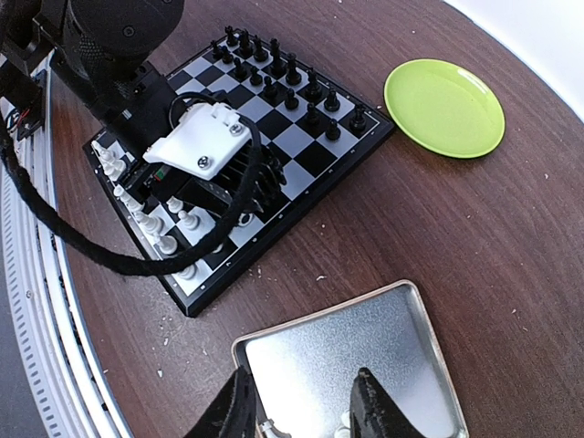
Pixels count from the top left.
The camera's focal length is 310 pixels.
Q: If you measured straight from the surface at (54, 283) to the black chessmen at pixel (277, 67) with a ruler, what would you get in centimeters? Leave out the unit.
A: 38.1
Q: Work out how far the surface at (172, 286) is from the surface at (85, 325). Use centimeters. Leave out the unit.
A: 13.0
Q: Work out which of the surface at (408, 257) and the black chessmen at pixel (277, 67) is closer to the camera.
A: surface at (408, 257)
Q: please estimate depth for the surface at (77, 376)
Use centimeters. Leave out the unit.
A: 25.0
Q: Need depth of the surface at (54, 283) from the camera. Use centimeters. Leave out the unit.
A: 29.1
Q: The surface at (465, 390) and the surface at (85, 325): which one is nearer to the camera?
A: surface at (465, 390)
